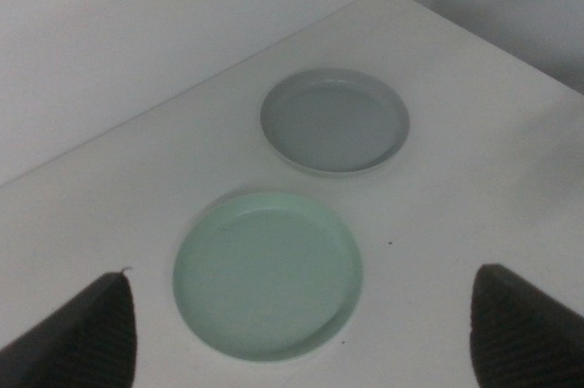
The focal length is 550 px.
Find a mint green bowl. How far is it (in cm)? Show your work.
Pixel: (265, 273)
Edge pixels: (172, 276), (362, 276)
Size in pixels = 362 − 172 = 190 px
True size ≈ 19.0 cm
Depth = focal length × true size ÷ size in pixels = 550 × 19.0 ÷ 190 = 55.0 cm
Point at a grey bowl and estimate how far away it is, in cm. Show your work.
Pixel: (334, 118)
Edge pixels: (260, 120), (408, 120)
Size in pixels = 408 − 260 = 148 px
True size ≈ 19.0 cm
Depth = focal length × true size ÷ size in pixels = 550 × 19.0 ÷ 148 = 70.6 cm
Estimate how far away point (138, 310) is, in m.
0.552
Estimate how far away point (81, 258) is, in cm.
59.2
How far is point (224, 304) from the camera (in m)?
0.546
